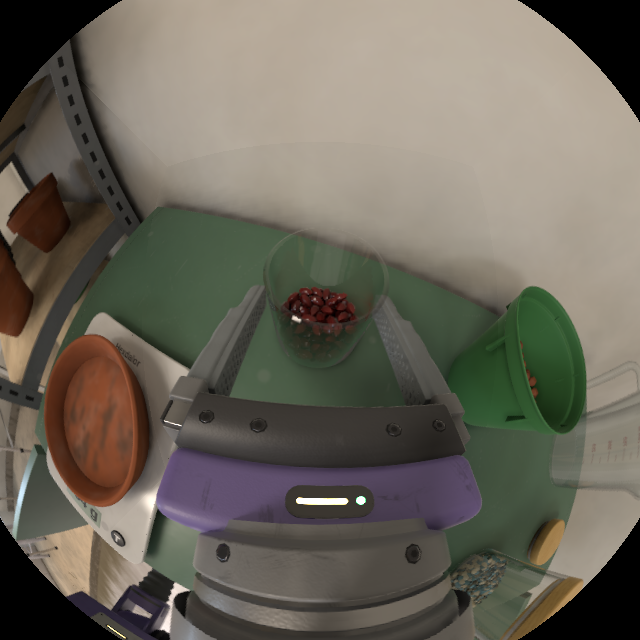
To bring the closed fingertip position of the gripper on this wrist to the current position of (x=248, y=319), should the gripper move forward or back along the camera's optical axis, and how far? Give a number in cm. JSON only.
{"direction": "back", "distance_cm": 4.6}

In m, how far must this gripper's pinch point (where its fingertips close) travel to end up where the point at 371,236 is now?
0.107

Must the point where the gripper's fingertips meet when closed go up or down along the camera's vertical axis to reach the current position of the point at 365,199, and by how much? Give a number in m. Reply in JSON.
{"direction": "up", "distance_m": 0.097}

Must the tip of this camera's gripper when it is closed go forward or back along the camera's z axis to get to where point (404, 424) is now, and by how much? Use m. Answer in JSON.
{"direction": "back", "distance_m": 0.110}

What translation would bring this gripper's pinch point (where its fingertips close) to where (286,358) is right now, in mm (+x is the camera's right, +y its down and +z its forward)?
(-28, 47, 16)

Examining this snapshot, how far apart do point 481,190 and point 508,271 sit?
100 mm

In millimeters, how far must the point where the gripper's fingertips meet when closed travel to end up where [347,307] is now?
26

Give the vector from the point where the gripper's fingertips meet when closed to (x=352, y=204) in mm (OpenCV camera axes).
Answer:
(31, -96, 30)

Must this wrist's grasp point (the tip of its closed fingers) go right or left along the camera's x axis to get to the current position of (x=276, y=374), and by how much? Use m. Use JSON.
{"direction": "left", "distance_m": 0.035}

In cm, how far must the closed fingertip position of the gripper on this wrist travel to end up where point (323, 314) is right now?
1.5

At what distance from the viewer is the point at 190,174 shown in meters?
0.212

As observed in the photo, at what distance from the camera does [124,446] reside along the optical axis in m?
0.112

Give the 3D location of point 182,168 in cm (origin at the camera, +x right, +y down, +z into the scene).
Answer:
(-17.4, -19.1, 20.4)

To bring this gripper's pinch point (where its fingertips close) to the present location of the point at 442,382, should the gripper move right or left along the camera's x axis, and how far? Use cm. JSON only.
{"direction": "right", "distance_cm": 5.3}

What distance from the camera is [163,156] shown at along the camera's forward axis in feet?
0.617

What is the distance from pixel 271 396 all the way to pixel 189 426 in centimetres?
12.4

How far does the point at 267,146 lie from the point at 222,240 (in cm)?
11.8

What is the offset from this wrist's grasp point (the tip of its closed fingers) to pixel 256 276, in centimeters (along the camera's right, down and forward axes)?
(-6.3, -2.8, 4.8)

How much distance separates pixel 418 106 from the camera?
9.6cm

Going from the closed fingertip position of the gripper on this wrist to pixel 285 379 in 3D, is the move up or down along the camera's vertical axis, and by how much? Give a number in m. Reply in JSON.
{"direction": "down", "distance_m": 0.063}
